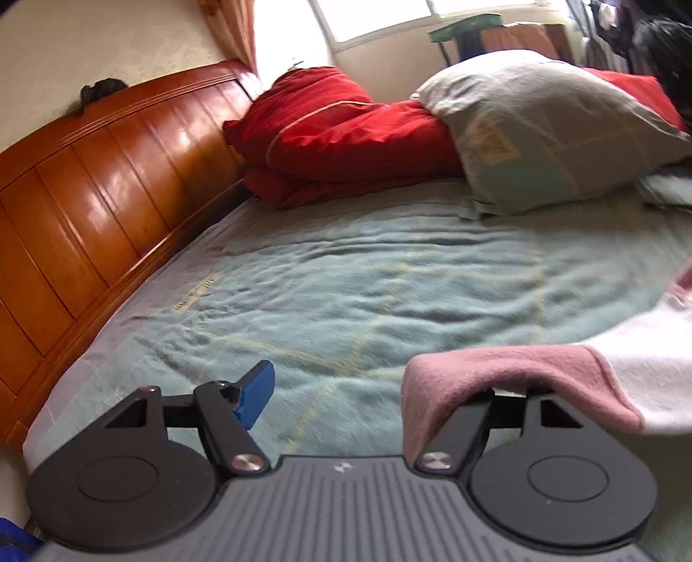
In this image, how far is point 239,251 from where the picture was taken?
25.59 inches

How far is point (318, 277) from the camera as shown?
429 mm

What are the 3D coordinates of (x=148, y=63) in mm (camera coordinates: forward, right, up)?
(756, -679, 799)

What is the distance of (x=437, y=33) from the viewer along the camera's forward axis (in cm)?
128.6

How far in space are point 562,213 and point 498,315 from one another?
0.222m

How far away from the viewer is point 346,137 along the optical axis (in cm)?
62.0

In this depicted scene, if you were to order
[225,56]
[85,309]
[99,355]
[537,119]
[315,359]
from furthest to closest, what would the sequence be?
[225,56] > [85,309] > [99,355] > [537,119] > [315,359]

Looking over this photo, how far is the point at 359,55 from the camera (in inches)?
73.42

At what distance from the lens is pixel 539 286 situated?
0.902ft

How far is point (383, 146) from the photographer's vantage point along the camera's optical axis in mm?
580

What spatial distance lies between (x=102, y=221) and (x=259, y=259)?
0.479 m

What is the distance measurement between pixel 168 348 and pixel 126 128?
0.719 m

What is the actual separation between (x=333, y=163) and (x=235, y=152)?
581 millimetres

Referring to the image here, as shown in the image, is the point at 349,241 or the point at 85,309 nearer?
the point at 349,241

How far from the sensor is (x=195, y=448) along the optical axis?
0.240m

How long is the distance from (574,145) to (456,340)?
35.9 centimetres

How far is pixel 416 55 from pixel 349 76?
53.3 cm

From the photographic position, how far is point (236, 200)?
1.020 m

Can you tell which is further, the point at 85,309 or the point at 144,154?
the point at 144,154

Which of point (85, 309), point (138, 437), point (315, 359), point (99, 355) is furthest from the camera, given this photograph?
point (85, 309)

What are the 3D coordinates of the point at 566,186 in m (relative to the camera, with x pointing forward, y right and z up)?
(0.358, 0.317, 0.150)

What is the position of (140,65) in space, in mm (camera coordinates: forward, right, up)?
(732, -693, 777)

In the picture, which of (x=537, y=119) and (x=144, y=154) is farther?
(x=144, y=154)
